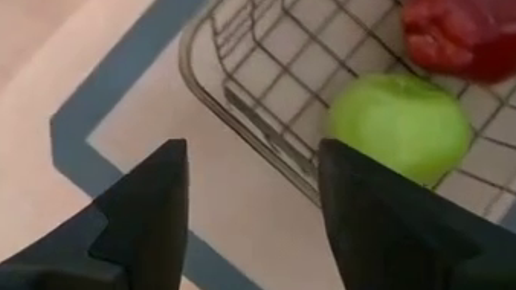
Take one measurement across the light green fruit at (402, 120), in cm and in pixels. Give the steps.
Physical size ≈ 7.1 cm
Endpoints: (345, 89), (463, 154)
Apparent size = √((463 − 345)² + (154 − 89)²) = 135 px
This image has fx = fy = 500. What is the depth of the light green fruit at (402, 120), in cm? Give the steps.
Depth = focal length × physical size / apparent size = 500 × 7.1 / 135 = 26.3 cm
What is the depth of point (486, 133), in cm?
33.3
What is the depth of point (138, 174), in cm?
8.4
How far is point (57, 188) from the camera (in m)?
0.31
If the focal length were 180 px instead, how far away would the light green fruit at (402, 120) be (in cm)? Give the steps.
Depth = focal length × physical size / apparent size = 180 × 7.1 / 135 = 9.5 cm
